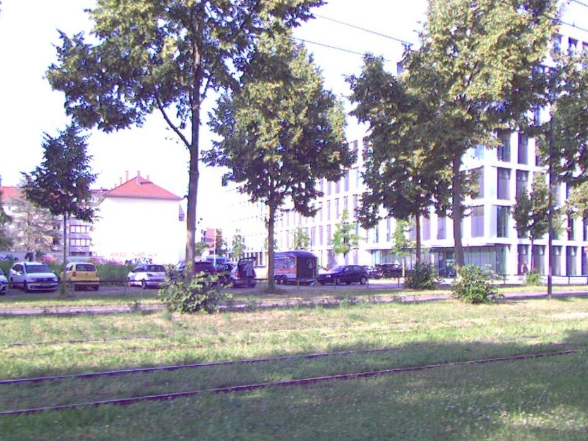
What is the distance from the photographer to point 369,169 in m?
33.9

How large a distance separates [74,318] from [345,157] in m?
20.0

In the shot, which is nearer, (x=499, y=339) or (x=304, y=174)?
(x=499, y=339)

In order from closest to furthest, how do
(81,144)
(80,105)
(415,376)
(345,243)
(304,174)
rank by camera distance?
(415,376) → (80,105) → (81,144) → (304,174) → (345,243)

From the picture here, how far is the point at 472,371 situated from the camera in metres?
7.79

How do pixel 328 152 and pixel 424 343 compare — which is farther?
pixel 328 152

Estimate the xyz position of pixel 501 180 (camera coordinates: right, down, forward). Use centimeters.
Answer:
(1925, -359, 6186)

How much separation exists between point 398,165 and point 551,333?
22.5 metres

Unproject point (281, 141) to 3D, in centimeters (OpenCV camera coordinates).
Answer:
(-62, -333, 2778)

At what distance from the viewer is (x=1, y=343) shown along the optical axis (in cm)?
919

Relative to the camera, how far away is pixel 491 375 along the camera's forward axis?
751 cm

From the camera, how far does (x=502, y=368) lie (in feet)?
26.4

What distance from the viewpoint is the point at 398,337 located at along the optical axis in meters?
10.6

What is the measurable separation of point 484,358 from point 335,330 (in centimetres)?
341

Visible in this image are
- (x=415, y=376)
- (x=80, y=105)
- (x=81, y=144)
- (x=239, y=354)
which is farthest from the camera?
(x=81, y=144)

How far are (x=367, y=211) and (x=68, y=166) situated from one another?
17.7 metres

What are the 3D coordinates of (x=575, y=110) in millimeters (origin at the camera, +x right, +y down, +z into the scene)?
(11233, -4236, 27068)

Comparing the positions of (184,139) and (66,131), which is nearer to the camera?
(184,139)

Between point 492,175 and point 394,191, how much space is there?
2711cm

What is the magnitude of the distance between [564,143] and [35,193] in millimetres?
21780

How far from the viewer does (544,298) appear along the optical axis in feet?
69.0

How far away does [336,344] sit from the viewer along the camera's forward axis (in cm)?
989

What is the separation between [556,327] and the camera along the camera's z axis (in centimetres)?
1255
